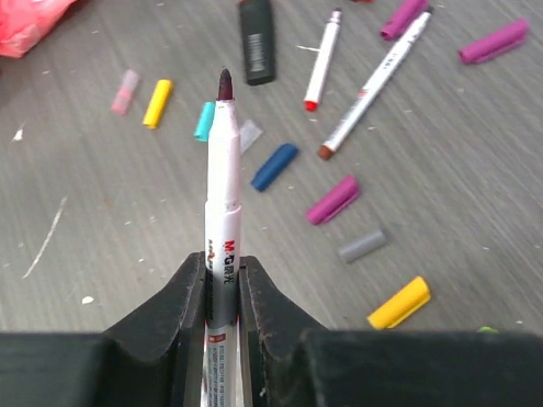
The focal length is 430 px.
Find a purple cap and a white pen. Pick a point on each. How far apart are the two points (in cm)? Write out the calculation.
Purple cap: pixel (511, 36), depth: about 28.1 cm
White pen: pixel (392, 61), depth: about 30.4 cm
Gap in the image plane: about 7.1 cm
Depth gap = 30.4 - 28.1 = 2.3 cm
Straight-line distance = sqrt(gap in the image plane^2 + depth gap^2) = sqrt(7.1^2 + 2.3^2) = 7.5 cm
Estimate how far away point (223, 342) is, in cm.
13.2
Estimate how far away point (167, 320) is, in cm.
8.7
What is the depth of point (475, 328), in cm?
25.5
